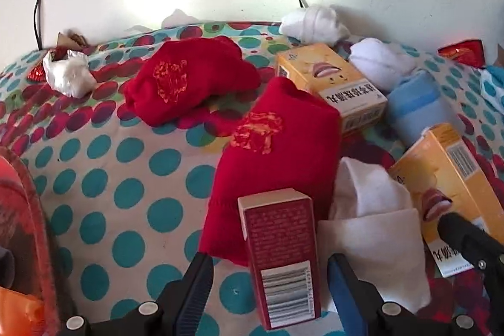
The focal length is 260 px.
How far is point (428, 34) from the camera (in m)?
0.272
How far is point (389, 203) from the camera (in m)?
0.115
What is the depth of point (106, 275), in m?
0.138
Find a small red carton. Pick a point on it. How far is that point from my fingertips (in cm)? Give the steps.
Where the fingertips would meet: pixel (269, 255), depth: about 13.1 cm
Small red carton: pixel (277, 221), depth: about 10.4 cm
Forward = object depth - fingertip depth = 10.4 - 13.1 = -2.7 cm
Right of the fingertips: about 0.3 cm
Down from the fingertips: about -2.1 cm
Distance = sqrt(forward^2 + right^2 + down^2) = sqrt((-2.7)^2 + 0.3^2 + (-2.1)^2) = 3.4 cm
